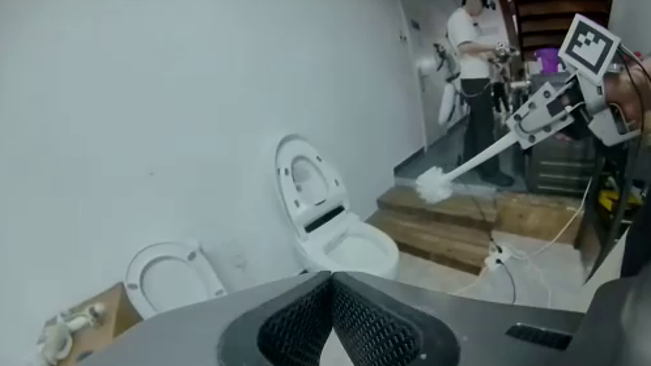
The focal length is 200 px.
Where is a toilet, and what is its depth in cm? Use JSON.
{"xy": [331, 238], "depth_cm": 112.7}
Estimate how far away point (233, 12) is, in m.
0.889
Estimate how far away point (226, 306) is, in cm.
6.8
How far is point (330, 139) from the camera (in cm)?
145.2
